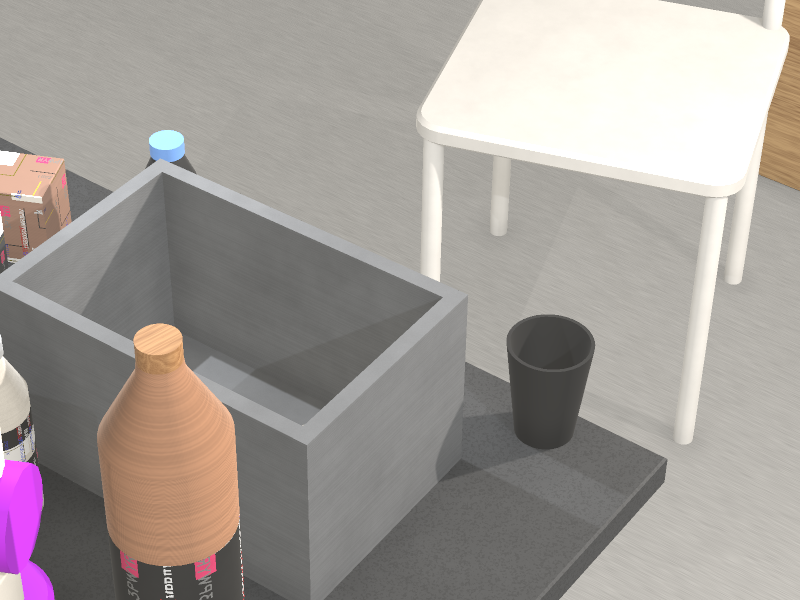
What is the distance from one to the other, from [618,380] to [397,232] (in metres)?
0.478

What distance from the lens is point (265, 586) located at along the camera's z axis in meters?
1.469

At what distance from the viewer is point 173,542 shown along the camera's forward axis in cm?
126.2

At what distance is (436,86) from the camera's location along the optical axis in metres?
2.648

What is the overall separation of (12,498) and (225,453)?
168 millimetres

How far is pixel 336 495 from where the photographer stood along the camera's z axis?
4.634ft

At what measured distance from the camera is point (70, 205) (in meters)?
1.835

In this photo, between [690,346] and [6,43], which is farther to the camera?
[6,43]

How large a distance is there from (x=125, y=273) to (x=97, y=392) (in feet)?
0.532

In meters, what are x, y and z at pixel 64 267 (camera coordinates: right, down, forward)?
(-0.260, -0.025, 1.526)

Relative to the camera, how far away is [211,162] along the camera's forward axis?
329.7cm

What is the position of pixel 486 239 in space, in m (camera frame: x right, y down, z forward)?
(0.138, -0.097, 3.143)

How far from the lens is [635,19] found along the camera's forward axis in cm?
278.7

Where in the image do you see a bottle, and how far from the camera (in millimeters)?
(170,480), 1227 millimeters

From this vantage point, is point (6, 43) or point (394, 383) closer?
point (394, 383)

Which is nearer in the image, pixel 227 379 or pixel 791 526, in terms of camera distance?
pixel 227 379

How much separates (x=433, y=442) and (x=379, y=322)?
0.334ft

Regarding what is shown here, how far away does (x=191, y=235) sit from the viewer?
1609mm
